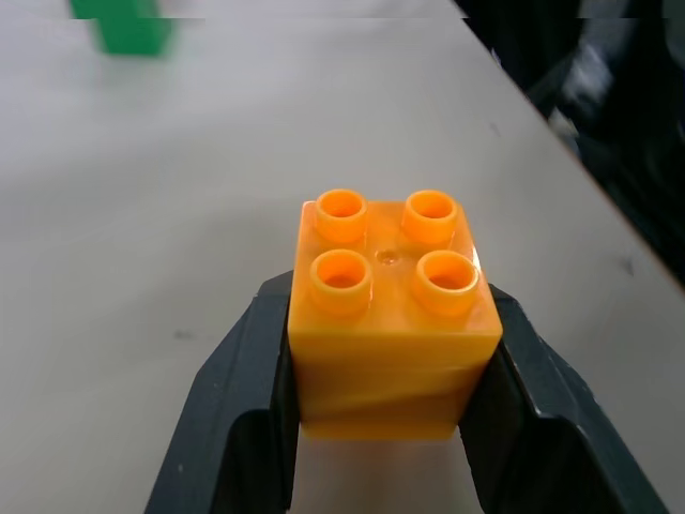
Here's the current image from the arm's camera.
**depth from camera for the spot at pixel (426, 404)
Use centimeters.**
Looks like 7.6 cm.

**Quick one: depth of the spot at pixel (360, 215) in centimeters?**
7.7 cm.

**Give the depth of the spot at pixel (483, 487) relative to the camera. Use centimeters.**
Maybe 7.0 cm.

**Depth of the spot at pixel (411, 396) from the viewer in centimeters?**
The camera is 7.5 cm from the spot at pixel (411, 396).

